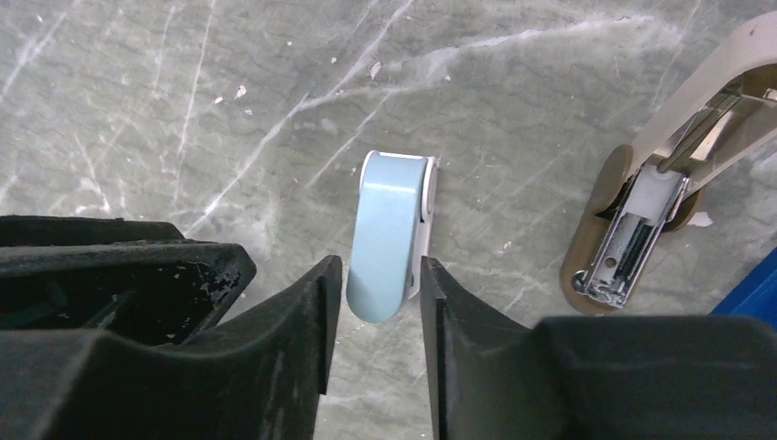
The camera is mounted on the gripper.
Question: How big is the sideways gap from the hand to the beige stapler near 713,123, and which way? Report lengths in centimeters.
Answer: Something like 9.2 centimeters right.

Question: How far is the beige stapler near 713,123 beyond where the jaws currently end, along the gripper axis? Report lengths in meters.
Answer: Approx. 0.007 meters.

